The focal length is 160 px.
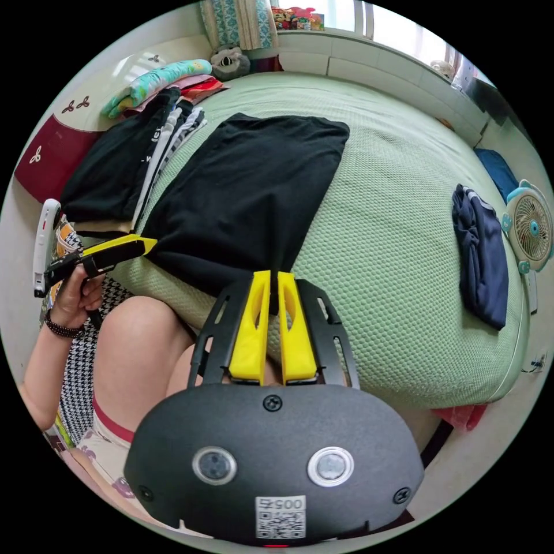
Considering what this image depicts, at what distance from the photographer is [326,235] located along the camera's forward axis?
214 mm

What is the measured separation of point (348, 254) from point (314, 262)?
0.166ft

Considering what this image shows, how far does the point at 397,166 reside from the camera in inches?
9.41

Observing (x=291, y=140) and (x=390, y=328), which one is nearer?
(x=390, y=328)

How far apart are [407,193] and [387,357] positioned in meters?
0.289

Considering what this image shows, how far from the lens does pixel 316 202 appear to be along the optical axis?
8.81 inches

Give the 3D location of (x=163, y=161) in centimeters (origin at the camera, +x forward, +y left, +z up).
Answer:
(25.8, 27.3, 27.9)

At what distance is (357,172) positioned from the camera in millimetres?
240

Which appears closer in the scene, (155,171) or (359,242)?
(359,242)

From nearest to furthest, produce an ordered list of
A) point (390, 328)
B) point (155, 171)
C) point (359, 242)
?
1. point (390, 328)
2. point (359, 242)
3. point (155, 171)

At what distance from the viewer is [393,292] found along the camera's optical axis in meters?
0.184

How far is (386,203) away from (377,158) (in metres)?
0.133

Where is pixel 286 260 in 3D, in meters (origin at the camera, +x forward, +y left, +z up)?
(0.205, -0.010, 0.026)

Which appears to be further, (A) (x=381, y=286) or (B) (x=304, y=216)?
(B) (x=304, y=216)

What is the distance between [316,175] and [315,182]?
0.068 ft

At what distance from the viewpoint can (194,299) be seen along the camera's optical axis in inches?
8.45

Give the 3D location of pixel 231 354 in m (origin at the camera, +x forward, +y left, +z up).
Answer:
(0.067, 0.022, -0.033)

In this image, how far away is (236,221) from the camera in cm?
21.6

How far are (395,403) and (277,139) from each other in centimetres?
55.1

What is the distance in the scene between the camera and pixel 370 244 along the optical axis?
206mm

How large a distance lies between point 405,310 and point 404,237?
11.3 centimetres

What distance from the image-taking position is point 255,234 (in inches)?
8.36

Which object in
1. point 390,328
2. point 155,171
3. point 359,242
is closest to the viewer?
point 390,328
